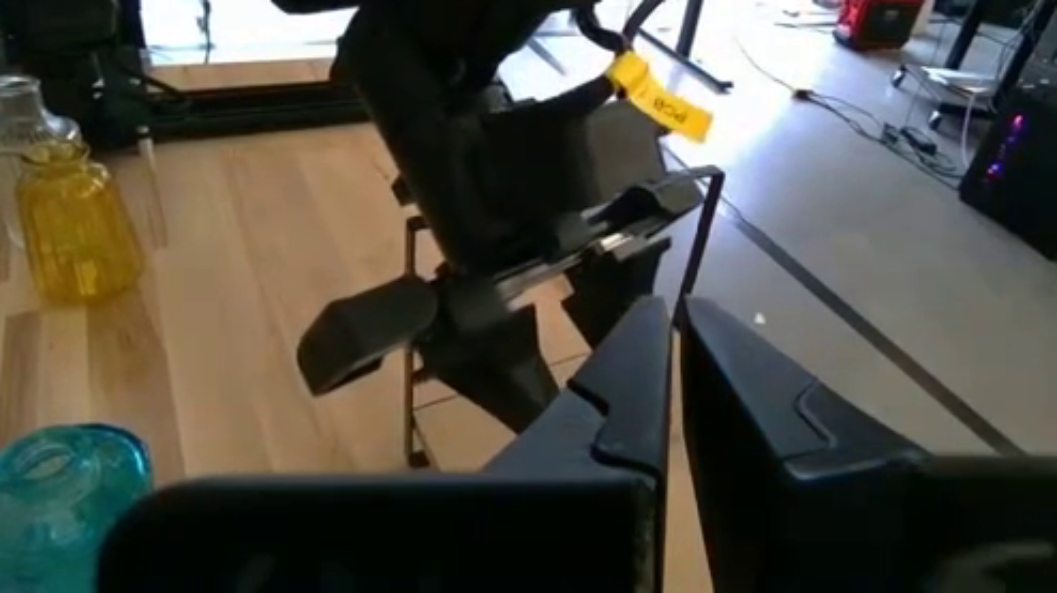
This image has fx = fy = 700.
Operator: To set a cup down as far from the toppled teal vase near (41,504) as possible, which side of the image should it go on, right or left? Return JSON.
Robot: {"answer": "right"}
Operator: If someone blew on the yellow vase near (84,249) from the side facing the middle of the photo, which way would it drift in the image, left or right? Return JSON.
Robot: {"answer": "left"}
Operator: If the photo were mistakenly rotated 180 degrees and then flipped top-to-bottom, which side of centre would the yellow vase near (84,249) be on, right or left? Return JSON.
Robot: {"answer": "right"}
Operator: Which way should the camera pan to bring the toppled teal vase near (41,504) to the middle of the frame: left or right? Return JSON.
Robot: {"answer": "left"}
